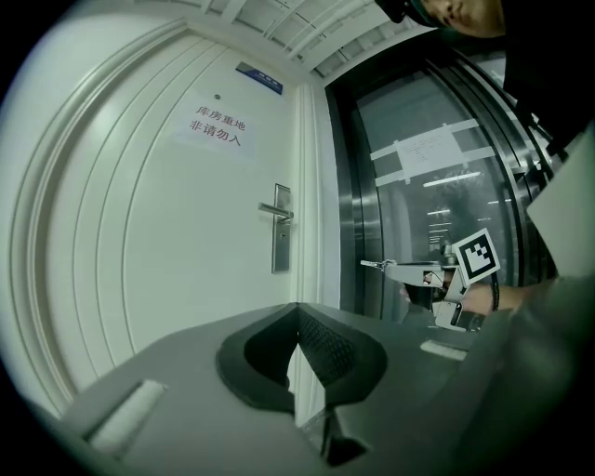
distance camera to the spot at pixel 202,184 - 0.346 m
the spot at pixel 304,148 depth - 0.601 m
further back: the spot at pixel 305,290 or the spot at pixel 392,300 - The spot at pixel 392,300
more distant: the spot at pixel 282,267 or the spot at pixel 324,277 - The spot at pixel 324,277
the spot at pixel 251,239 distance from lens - 0.436 m
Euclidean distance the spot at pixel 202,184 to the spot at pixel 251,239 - 0.224 m
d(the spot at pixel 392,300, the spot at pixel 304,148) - 0.874 m
